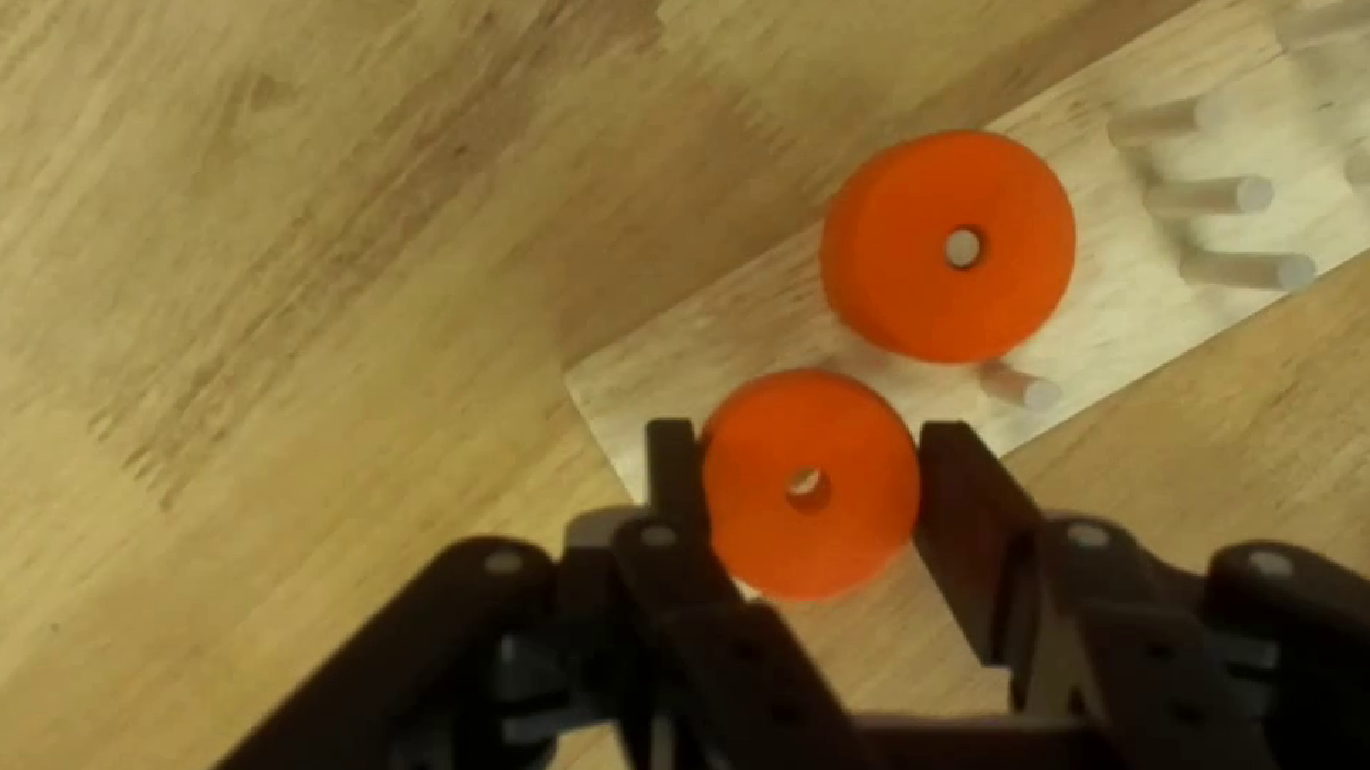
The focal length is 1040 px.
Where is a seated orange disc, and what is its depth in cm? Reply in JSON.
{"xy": [911, 251], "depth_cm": 16.0}
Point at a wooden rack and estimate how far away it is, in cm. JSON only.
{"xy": [1111, 315], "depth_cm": 19.3}
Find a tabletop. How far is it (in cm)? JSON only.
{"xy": [246, 251], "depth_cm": 19.3}
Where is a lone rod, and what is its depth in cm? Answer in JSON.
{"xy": [1020, 387], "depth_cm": 18.0}
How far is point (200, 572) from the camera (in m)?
0.20
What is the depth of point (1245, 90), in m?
0.19
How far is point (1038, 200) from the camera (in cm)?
15.7
